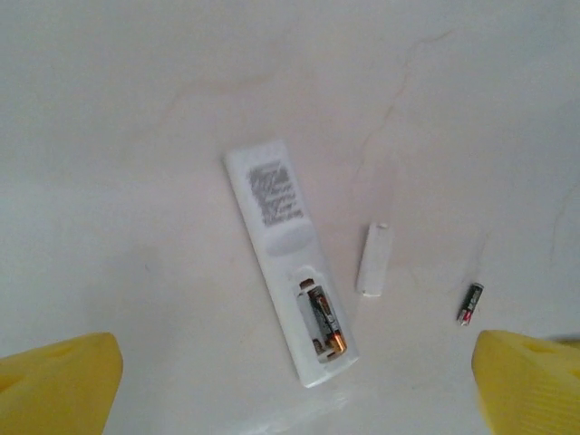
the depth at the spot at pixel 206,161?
26.1cm
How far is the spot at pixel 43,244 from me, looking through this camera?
21.6cm
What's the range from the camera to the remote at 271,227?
26.1cm
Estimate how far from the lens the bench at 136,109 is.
24.6cm
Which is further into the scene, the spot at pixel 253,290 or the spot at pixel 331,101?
The spot at pixel 331,101
